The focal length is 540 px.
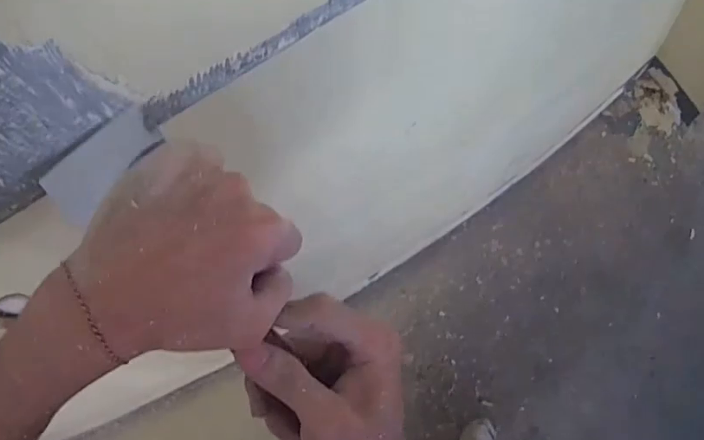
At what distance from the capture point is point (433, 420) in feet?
4.575

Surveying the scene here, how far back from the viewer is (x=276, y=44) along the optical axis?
257 millimetres

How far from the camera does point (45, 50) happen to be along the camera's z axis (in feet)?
0.565

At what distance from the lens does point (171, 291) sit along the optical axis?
208 mm

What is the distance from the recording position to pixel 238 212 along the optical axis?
214 mm

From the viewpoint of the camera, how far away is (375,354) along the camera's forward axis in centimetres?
27.2

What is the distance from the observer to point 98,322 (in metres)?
0.202

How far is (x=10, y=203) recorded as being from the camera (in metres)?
0.234

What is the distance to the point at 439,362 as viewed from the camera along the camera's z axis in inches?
55.72
